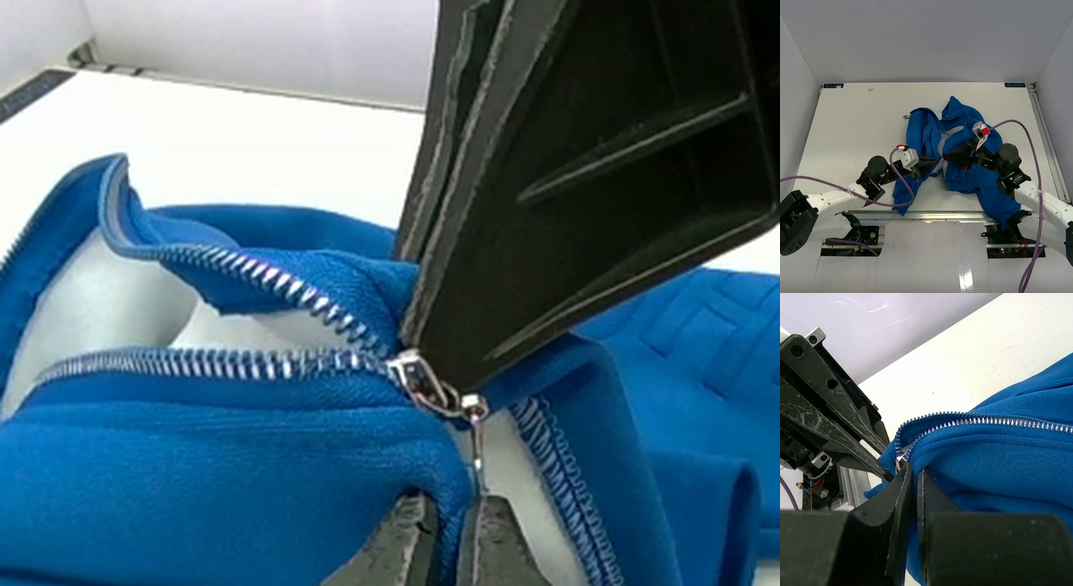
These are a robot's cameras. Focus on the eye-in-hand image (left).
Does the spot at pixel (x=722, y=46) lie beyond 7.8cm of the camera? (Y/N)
Y

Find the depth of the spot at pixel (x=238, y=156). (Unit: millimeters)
It's roughly 687mm from the lens.

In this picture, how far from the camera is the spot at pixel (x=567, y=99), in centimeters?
Close to 16.3cm.

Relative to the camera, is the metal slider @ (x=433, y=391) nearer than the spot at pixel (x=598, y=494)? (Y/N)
Y

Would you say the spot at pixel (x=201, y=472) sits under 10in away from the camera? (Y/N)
Y

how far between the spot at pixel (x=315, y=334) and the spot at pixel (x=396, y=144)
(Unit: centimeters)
It's about 54.0cm.

